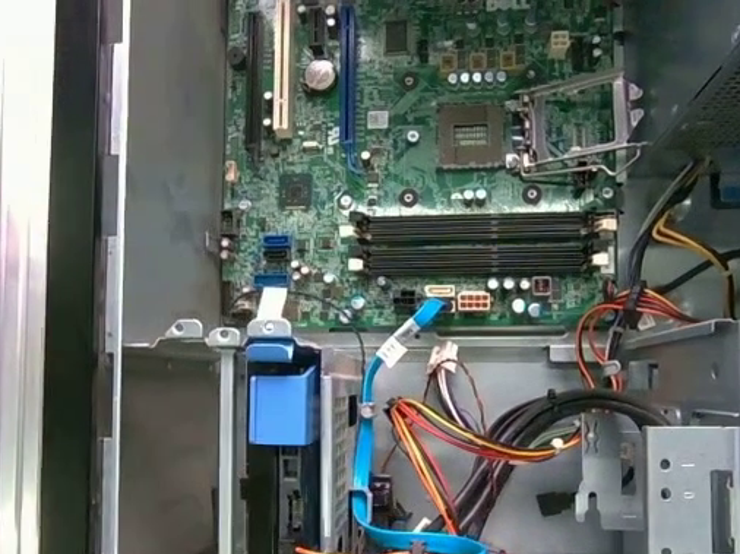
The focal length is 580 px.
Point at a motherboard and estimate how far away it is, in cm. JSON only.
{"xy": [424, 149], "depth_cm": 36.1}
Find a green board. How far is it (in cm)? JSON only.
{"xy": [430, 54], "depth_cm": 36.3}
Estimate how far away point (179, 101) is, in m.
0.32
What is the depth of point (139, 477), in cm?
27.6
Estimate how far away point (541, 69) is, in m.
0.35
